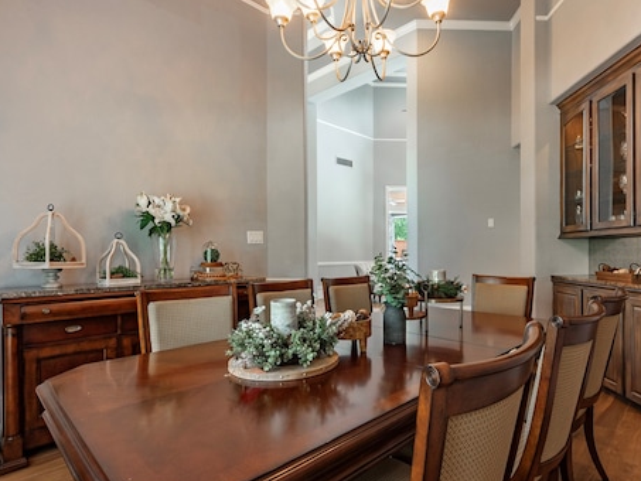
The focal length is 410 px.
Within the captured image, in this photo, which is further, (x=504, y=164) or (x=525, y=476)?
(x=504, y=164)

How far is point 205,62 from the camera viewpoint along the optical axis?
359 centimetres

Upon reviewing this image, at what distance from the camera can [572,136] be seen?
361 centimetres

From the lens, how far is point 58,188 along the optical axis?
2.84 m

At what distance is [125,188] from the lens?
3120 millimetres

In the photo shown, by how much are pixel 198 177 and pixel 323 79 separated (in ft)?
13.3

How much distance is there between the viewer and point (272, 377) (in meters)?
1.21

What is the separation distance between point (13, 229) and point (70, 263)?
468 millimetres

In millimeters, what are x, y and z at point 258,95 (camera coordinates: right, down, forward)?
(-549, -1323, 3902)

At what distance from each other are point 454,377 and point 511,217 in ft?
15.6

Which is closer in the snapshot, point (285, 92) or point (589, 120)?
point (589, 120)

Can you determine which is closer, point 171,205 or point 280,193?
point 171,205

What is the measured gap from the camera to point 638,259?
3.14 m

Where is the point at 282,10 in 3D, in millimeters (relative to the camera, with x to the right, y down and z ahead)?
(-210, -1350, 2512)

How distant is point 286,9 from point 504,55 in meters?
3.64

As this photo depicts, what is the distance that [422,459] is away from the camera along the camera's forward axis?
0.62 metres

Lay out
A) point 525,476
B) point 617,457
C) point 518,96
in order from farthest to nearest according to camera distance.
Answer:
point 518,96 > point 617,457 > point 525,476

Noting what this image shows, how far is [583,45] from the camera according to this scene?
128 inches

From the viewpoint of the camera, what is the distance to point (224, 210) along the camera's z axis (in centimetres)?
365

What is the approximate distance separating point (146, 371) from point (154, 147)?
233 cm

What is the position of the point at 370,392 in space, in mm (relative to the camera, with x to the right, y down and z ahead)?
(137, 411, 1083)

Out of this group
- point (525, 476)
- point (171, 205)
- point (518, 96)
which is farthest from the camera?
point (518, 96)

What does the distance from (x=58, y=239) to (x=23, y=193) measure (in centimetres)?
33
